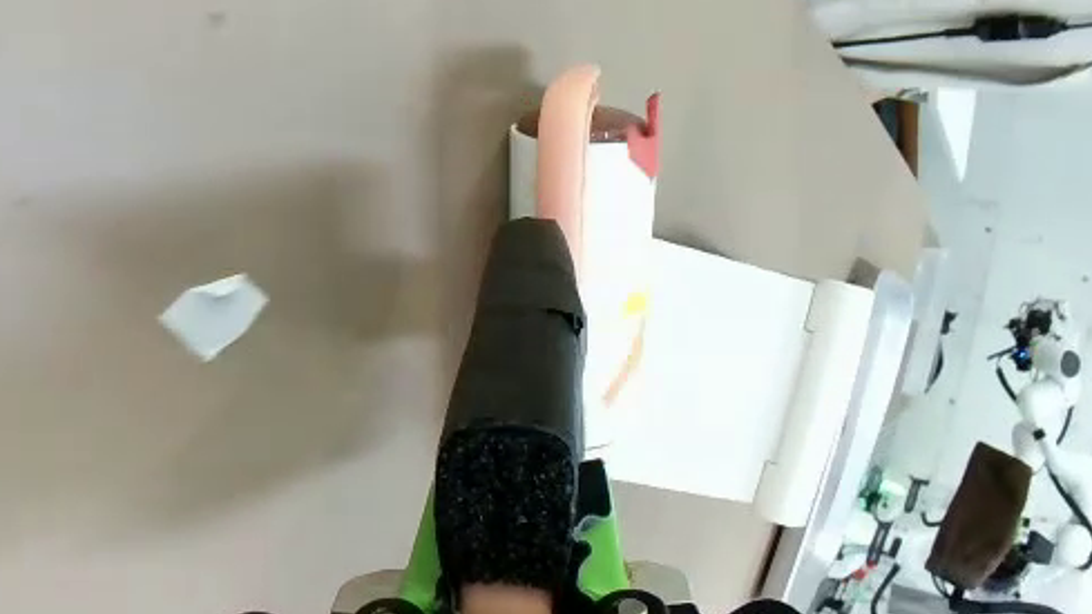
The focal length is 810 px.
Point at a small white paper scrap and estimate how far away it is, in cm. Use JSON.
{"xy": [215, 318], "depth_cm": 18.2}
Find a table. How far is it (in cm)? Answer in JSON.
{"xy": [72, 5], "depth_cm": 13.9}
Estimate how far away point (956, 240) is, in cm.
328.0
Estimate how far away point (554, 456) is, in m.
0.108
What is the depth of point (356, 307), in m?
0.215
